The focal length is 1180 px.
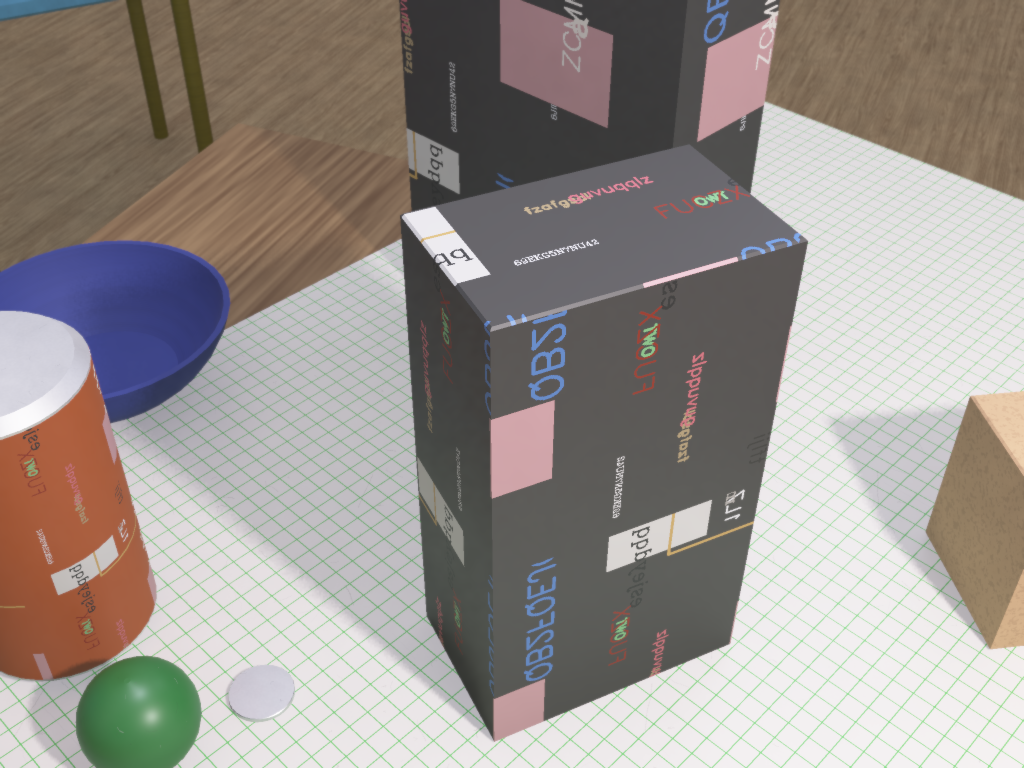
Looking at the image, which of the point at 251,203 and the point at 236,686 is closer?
the point at 236,686

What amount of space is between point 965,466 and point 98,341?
1.302 ft

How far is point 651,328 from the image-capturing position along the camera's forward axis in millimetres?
319

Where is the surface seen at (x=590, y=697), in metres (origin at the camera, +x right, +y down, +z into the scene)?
(0.028, 0.111, 0.417)

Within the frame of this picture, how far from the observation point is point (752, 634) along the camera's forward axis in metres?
0.44

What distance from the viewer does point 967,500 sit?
0.45m

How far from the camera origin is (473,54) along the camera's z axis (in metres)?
0.50

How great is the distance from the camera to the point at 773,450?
1.710 ft

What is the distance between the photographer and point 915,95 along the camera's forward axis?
248.5 centimetres

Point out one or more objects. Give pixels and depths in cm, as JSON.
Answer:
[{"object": "bowl", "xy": [128, 314], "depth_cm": 58.2}, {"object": "ball", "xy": [138, 715], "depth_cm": 37.3}]

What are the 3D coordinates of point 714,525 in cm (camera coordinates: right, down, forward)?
(6.7, 4.6, 38.8)

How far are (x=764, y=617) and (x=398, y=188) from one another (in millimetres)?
360

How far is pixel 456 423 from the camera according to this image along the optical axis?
0.34m

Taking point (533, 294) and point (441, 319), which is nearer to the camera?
point (533, 294)

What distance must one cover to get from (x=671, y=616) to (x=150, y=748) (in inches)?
6.96

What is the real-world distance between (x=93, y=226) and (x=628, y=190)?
190.9 cm

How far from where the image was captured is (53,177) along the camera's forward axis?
2.21 meters

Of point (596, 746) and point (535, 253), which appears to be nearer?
point (535, 253)
